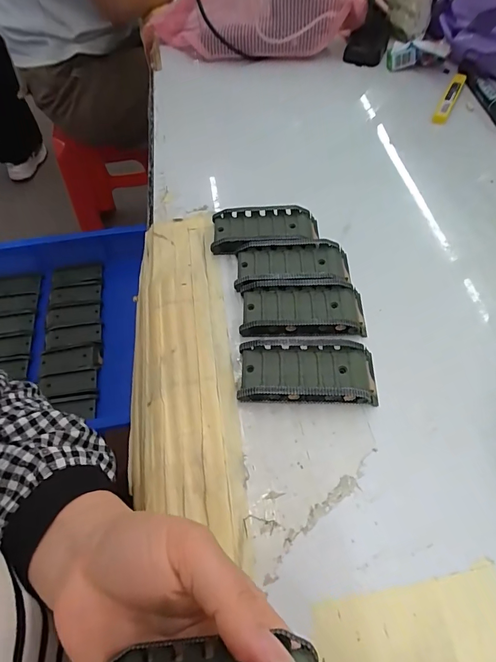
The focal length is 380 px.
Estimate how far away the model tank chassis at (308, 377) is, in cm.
27.7
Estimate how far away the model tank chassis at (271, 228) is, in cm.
35.5
